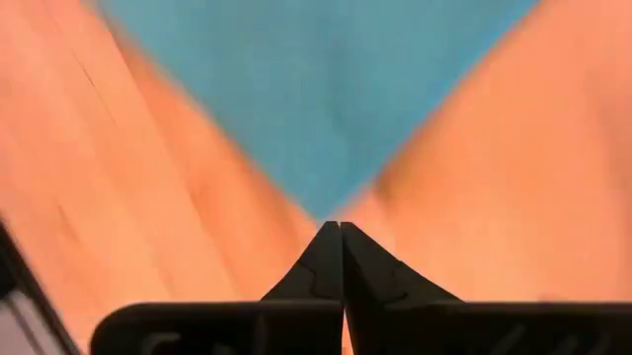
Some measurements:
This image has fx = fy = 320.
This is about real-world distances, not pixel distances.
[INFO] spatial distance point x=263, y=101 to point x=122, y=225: 12 centimeters.
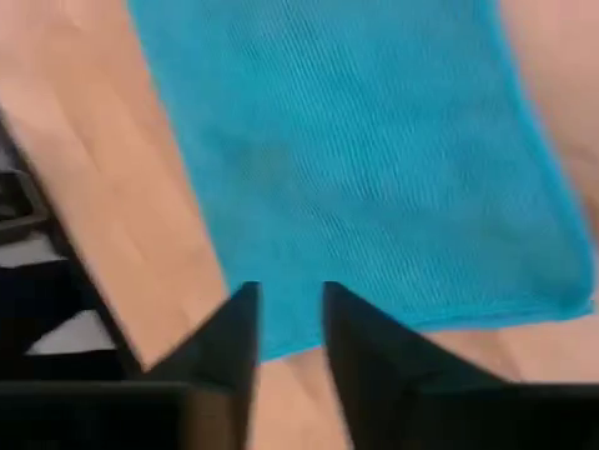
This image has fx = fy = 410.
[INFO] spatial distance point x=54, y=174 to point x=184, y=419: 29 centimeters.
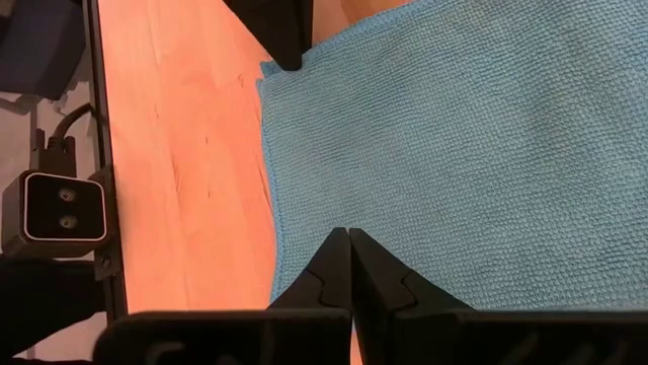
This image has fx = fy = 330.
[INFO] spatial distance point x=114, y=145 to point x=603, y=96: 30 centimeters.
